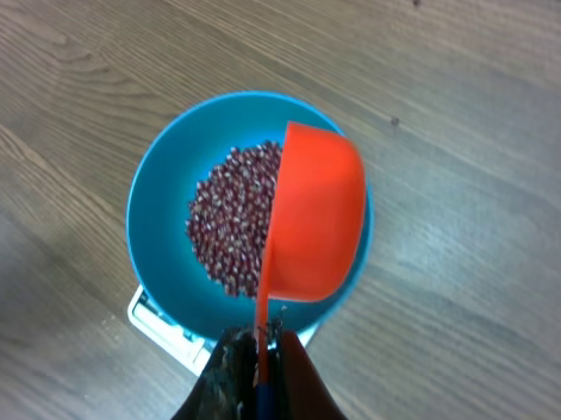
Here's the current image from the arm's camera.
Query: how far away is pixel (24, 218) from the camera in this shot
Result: 40.6 centimetres.
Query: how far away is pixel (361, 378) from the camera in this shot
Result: 31.9 centimetres.
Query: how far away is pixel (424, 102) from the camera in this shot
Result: 33.5 centimetres.
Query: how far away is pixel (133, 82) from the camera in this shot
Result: 39.7 centimetres.
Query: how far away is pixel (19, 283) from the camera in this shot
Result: 39.8 centimetres.
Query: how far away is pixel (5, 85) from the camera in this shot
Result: 43.2 centimetres.
